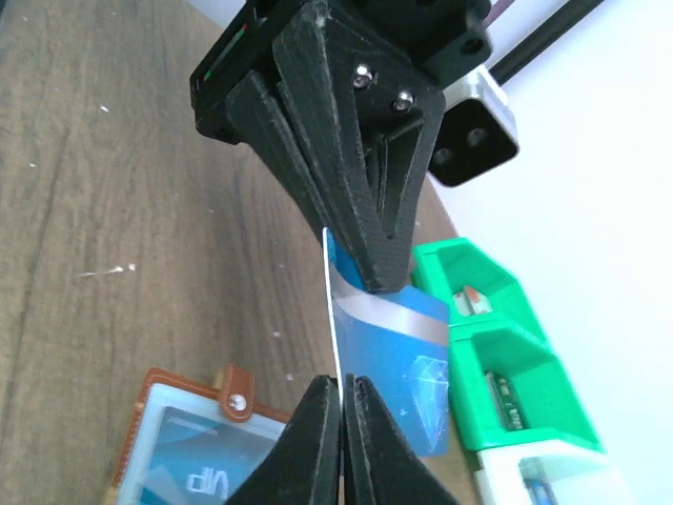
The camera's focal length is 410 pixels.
Prompt: what depth is the spot at pixel (550, 384) at
Response: 19.5 inches

Prompt: Estimate how far from the lens the spot at pixel (609, 132) is.
Response: 25.4 inches

Prompt: What's the spatial distance between the spot at pixel (108, 208) and the spot at pixel (550, 384)?
Response: 19.9 inches

